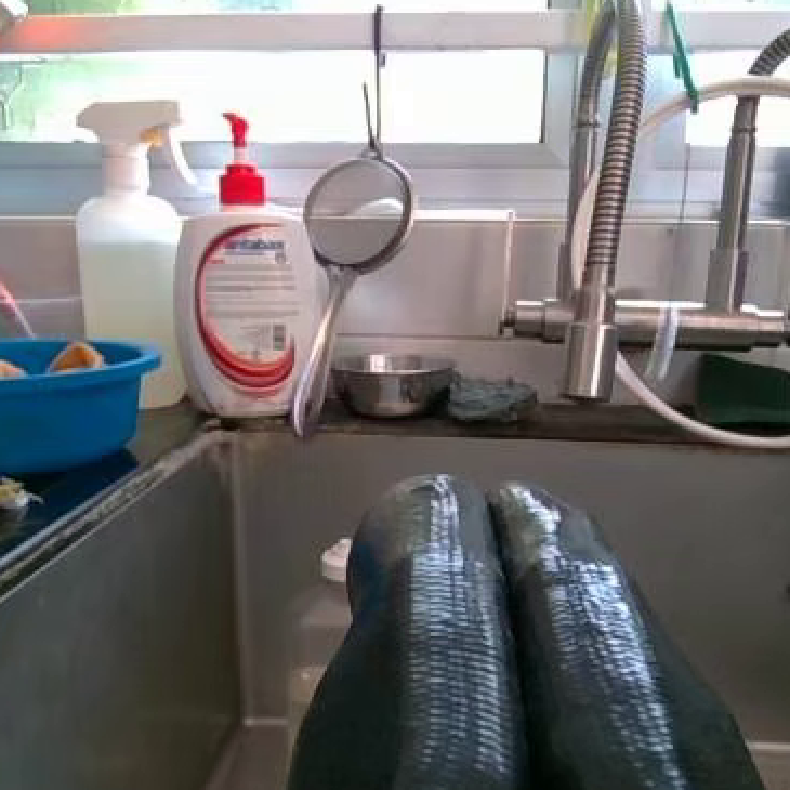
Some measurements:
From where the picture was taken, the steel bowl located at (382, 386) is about 0.565 metres away.
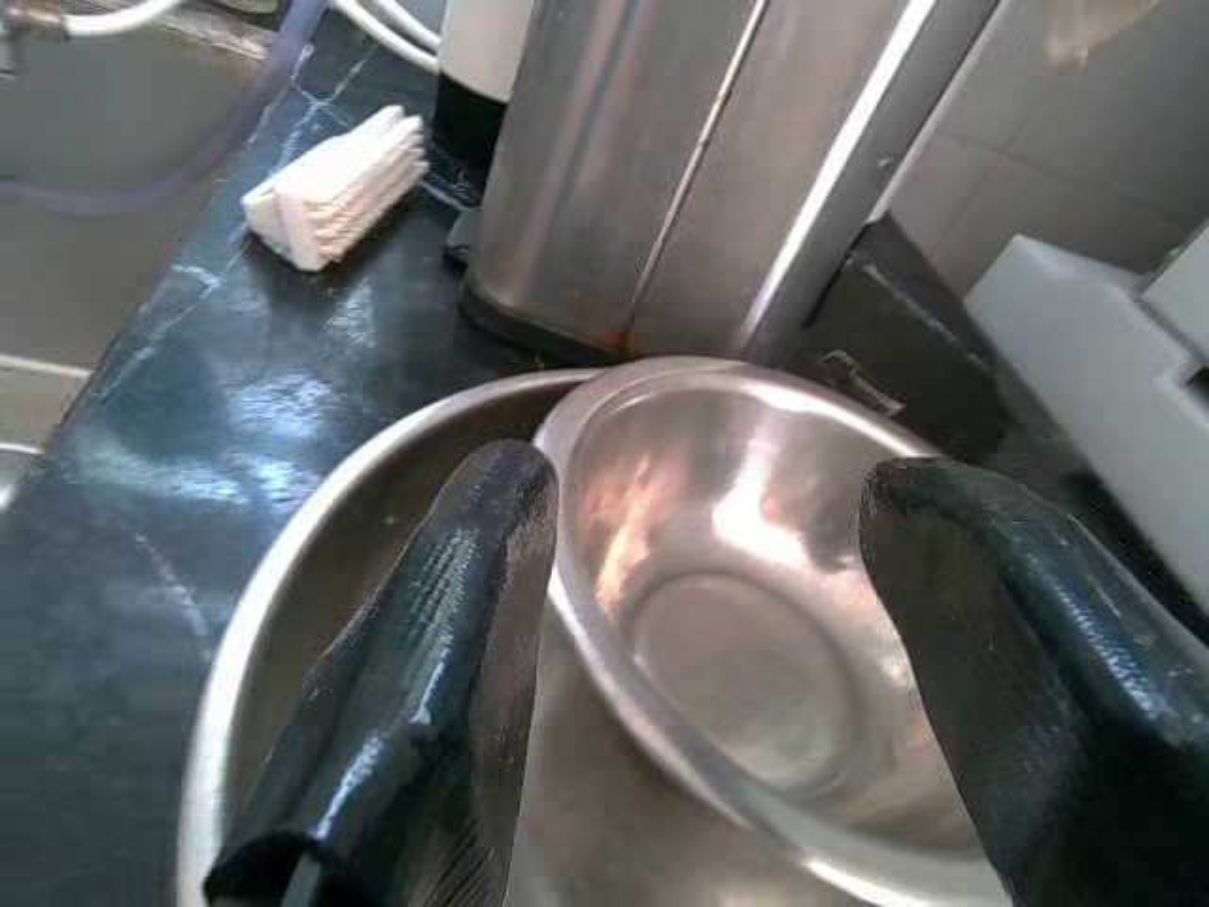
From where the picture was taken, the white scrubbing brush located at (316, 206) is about 0.227 metres away.
